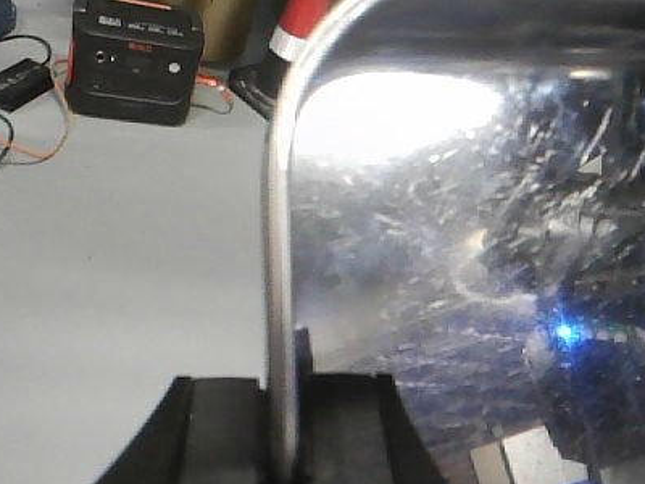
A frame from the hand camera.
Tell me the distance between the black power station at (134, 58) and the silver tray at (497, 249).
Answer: 66.7 inches.
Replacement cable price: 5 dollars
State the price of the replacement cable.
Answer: The replacement cable costs 5 dollars.
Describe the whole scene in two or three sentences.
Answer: A shiny, scratched metal object with a rounded corner fills the right side of the view, reflecting a bright light and a blue glow, with dark gripper jaws at its edge. Behind it is a plain grey surface. At the top are a black box-shaped device with orange trim, some cables and part of a red and white object.
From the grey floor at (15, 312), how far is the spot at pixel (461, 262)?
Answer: 52.7 inches.
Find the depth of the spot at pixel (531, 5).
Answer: 6.4 inches.
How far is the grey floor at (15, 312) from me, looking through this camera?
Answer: 54.9 inches.
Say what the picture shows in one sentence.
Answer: The picture shows a gripper at the edge of a shiny metal tray-like object above a grey surface, with a black device and cables in the background.
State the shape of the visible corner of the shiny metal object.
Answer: Rounded
